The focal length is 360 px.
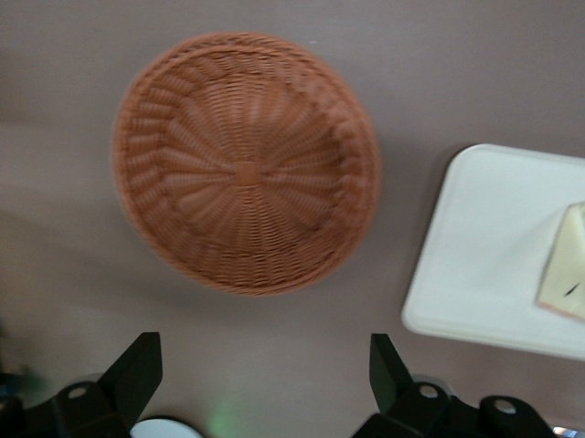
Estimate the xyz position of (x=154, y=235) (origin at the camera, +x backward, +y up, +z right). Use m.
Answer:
(-0.429, -0.015, -0.170)

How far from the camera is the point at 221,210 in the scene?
44.9 centimetres

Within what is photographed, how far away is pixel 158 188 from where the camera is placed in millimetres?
433

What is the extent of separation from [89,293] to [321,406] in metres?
0.409

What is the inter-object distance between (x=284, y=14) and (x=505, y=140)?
0.910 feet

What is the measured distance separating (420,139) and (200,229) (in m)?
0.291

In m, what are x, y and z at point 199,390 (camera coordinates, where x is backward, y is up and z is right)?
(-0.593, -0.280, -0.160)

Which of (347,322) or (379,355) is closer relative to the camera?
(379,355)

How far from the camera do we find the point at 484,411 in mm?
94

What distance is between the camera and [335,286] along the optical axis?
48.9 cm

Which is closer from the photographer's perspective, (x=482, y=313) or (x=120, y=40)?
(x=120, y=40)

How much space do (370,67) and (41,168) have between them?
0.430m

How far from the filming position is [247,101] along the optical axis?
0.391 m

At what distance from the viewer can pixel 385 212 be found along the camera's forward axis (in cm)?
44.1

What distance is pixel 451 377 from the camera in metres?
0.536

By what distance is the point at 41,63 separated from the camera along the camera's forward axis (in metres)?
0.407

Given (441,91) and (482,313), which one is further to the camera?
(482,313)

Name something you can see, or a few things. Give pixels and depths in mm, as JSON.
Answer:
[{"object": "tray", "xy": [483, 265], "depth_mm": 456}]
